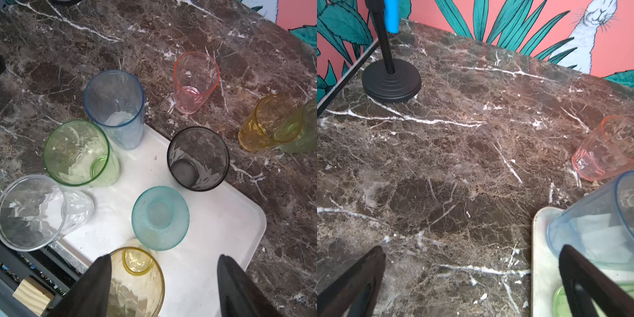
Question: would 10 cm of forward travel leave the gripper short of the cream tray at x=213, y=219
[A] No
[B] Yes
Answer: [B] Yes

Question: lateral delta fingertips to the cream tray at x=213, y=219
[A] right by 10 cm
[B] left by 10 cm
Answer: [A] right by 10 cm

